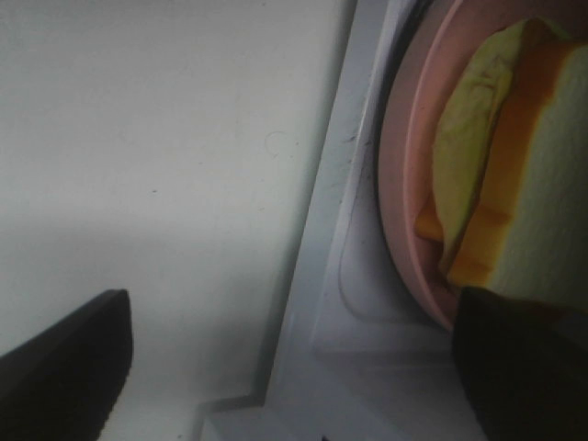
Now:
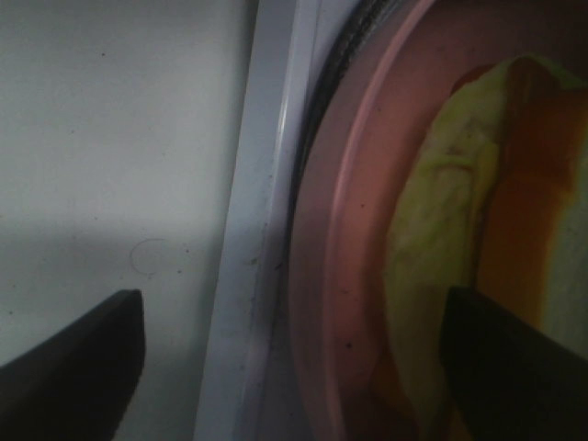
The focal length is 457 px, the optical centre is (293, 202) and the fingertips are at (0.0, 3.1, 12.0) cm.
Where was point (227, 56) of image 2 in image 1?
[336, 3]
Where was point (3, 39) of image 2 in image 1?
out of view
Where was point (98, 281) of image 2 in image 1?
[246, 152]
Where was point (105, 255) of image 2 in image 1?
[251, 136]
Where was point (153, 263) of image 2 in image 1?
[278, 147]
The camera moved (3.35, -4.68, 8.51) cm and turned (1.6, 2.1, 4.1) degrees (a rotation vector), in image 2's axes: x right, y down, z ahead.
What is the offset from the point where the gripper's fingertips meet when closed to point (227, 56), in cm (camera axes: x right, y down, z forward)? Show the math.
Match in image 1: (336, 3)
Lens distortion: small
With the camera's turn undone = (336, 3) rotated by (-1.6, -2.1, -4.1) degrees = (305, 16)
Shift in x = 305 - 227 = 78 px
Pixels from centre = 305 - 293 = 12 px
Depth = (focal length × move right - pixels from centre × move ahead) / shift = (457 × 3.35 - 12 × 8.51) / 78 = (1530.95 - 102.12) / 78 = 1428.83 / 78 = 18.3 cm
Right of the camera = (x - centre x) × depth / focal length = (227 - 293) × 18.3 / 457 = -2.6 cm
Down from the camera = (y - centre y) × depth / focal length = (56 - 202) × 18.3 / 457 = -5.8 cm
From the fingertips = (right, down, depth) - fingertips = (-2.6, -5.8, 18.3) - (0.0, 3.1, 12.0) = (-2.6, -8.9, 6.3) cm
Between the fingers? no
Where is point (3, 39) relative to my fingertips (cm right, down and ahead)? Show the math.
Match in image 1: out of view, so can't triangulate
Estimated depth ≈ 14.8 cm
Right of the camera = (x - centre x) × depth / focal length = (3 - 293) × 14.8 / 457 = -9.4 cm
Down from the camera = (y - centre y) × depth / focal length = (39 - 202) × 14.8 / 457 = -5.3 cm
From the fingertips = (right, down, depth) - fingertips = (-9.4, -5.3, 14.8) - (0.0, 3.1, 12.0) = (-9.4, -8.4, 2.8) cm
Between the fingers? no
